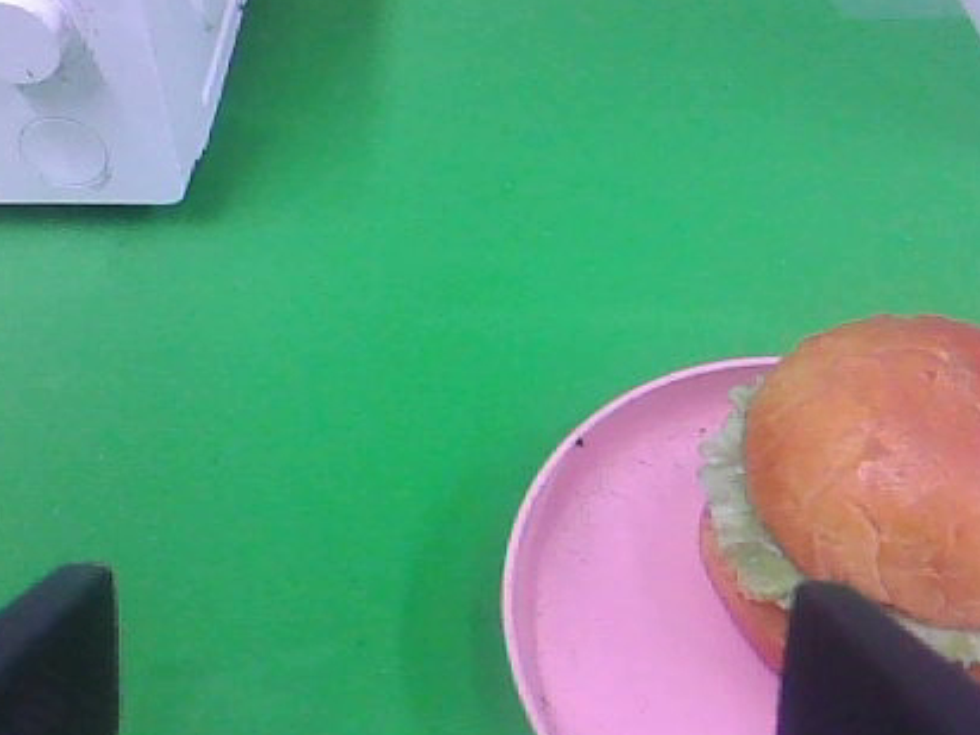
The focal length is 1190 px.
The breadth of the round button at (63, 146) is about 3.5 centimeters.
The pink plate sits 37.2 centimeters from the camera.
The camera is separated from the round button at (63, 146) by 49.5 centimeters.
